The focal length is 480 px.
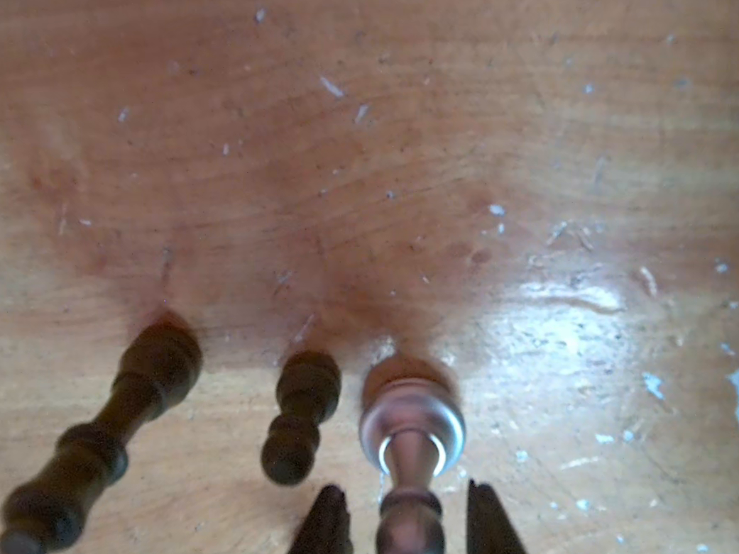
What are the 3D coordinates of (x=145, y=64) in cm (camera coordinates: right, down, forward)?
(-4.5, -4.0, 9.6)

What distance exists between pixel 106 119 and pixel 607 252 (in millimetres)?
110

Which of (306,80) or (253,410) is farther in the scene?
(253,410)

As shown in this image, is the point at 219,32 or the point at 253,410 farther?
the point at 253,410

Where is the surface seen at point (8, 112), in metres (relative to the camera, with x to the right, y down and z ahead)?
(-0.075, -0.033, 0.102)

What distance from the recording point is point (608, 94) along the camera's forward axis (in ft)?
0.29

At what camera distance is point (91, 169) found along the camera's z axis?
10.5 cm

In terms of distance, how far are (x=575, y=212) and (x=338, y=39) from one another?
0.06 meters

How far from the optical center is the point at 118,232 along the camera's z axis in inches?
4.36

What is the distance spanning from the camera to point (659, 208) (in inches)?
3.82

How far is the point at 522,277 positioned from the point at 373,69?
0.174ft

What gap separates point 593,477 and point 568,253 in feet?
0.20

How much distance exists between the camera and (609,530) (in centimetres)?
13.3

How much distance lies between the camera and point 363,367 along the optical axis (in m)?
0.12

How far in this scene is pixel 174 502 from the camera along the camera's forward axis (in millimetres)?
142

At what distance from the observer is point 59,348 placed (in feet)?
0.41

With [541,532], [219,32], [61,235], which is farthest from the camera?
[541,532]

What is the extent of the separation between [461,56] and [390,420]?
0.246 feet

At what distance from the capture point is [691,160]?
9.3 centimetres

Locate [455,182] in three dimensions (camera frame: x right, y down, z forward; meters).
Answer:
(0.018, -0.019, 0.099)

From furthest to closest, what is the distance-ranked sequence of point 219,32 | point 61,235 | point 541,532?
1. point 541,532
2. point 61,235
3. point 219,32

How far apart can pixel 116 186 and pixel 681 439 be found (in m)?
0.15

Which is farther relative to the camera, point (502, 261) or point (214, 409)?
point (214, 409)
